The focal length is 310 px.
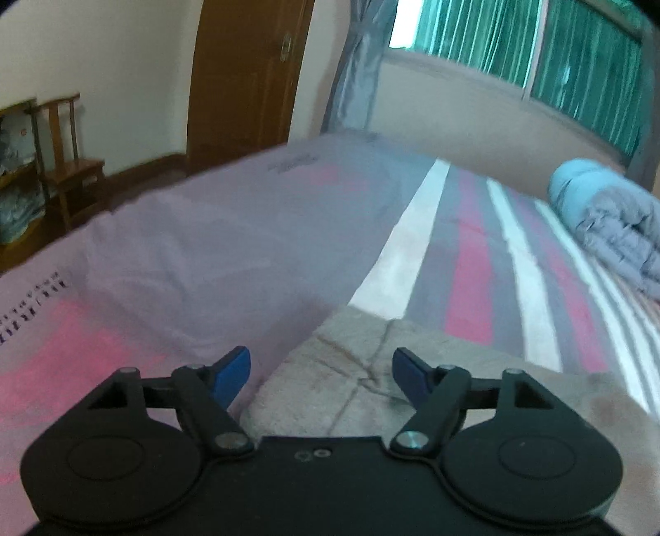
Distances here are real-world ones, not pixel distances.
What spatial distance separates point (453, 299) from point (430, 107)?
53.43 inches

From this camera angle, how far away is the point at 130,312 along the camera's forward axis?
8.88 inches

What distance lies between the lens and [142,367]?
189 mm

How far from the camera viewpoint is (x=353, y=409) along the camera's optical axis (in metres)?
0.18

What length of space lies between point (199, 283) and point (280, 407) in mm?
153

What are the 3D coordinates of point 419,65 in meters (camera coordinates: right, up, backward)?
(0.474, 1.064, -1.211)

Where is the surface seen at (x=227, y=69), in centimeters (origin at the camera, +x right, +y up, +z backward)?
(-59.2, 128.5, -149.8)

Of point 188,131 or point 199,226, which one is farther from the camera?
point 188,131

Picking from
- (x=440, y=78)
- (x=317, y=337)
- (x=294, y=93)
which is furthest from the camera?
(x=294, y=93)

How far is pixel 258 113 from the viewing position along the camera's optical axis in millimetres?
1596

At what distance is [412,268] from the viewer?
14.37 inches

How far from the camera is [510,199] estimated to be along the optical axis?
2.683ft

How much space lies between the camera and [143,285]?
0.25m

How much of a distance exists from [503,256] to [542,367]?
0.26 meters

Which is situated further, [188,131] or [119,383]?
[188,131]

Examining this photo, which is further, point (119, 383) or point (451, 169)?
point (451, 169)

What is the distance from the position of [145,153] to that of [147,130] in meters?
0.16

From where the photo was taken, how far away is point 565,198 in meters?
0.74

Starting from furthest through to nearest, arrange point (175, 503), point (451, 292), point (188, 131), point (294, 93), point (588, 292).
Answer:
point (188, 131)
point (294, 93)
point (588, 292)
point (451, 292)
point (175, 503)

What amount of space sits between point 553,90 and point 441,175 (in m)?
1.11

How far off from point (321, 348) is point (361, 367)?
0.03 m

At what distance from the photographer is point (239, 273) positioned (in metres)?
0.30

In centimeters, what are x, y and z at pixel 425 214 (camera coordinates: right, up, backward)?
(18.2, 11.7, -52.4)
